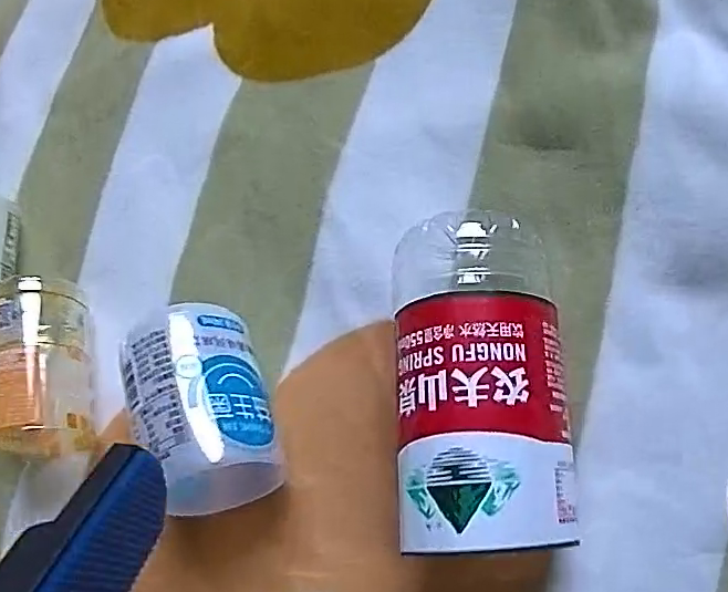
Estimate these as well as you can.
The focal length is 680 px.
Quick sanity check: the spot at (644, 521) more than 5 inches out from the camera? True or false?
true
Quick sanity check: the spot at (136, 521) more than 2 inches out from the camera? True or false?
true
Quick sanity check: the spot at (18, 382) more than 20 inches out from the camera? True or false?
false
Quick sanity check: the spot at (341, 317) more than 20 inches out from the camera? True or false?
false
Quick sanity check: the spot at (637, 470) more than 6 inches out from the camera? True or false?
true
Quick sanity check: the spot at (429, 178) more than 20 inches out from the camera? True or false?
false
